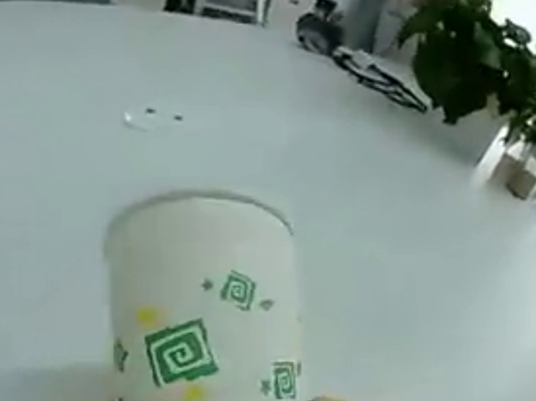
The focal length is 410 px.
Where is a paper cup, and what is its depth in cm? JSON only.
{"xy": [202, 265], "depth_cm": 10.5}
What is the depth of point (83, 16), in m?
0.762
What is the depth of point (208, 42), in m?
0.794
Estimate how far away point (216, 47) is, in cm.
76.6
